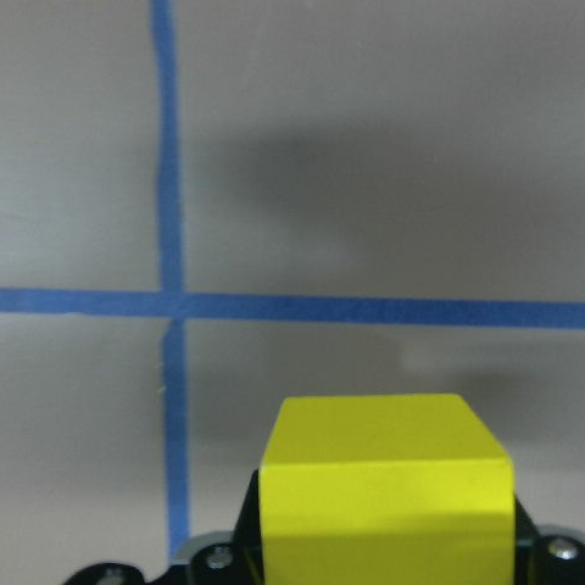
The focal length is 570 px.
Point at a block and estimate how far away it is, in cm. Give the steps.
Pixel: (388, 490)
Endpoints: (260, 489), (512, 489)
Size in the image = 512 − 260 = 252 px
Physical size ≈ 5.1 cm
Depth = focal length × physical size / size in the image = 570 × 5.1 / 252 = 11.5 cm
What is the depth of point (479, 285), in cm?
20.3
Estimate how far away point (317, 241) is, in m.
0.206
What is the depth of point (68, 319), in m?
0.217
